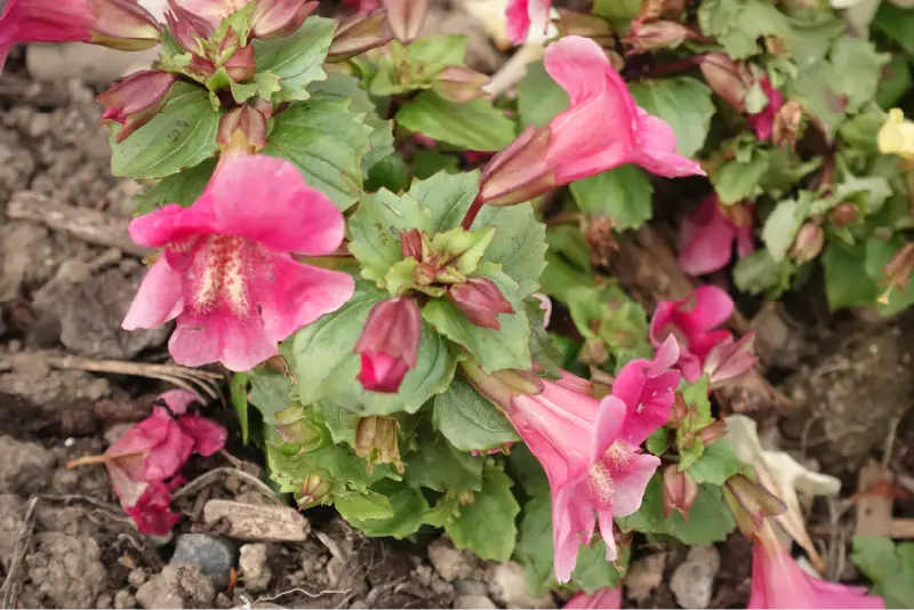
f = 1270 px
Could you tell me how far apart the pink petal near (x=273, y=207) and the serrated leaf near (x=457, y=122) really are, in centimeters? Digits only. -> 9.5
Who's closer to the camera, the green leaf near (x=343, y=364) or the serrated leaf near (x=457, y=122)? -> green leaf
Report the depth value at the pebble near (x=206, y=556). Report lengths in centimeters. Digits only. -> 27.5
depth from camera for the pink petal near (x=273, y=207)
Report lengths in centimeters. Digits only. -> 21.1
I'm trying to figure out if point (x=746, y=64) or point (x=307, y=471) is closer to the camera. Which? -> point (x=307, y=471)
